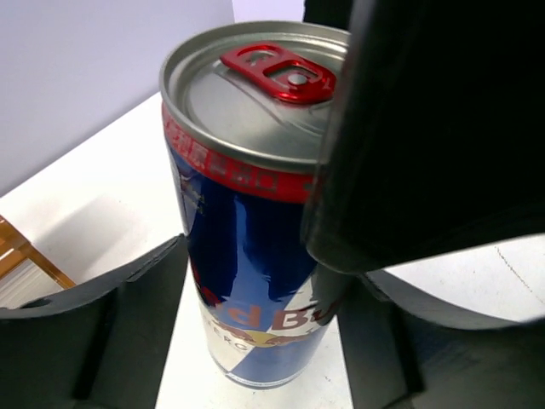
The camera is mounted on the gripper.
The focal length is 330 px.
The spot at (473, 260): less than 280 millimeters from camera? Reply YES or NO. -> NO
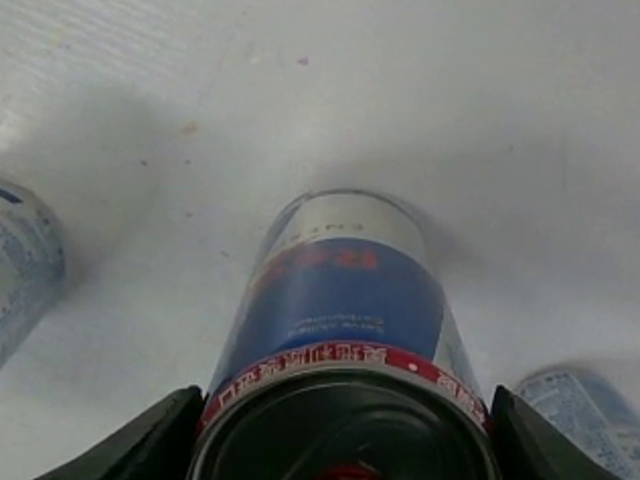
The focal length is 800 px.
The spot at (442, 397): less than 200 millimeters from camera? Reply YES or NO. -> YES
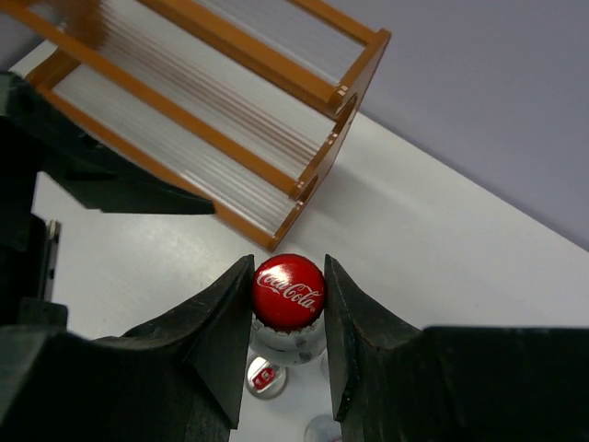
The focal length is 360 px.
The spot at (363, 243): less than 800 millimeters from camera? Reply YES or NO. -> YES
